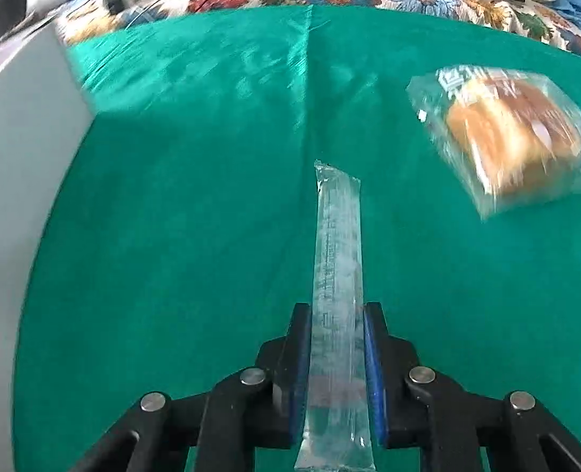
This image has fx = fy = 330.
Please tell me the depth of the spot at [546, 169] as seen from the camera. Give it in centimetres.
14.5 centimetres
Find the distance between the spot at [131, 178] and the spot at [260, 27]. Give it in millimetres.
210 millimetres
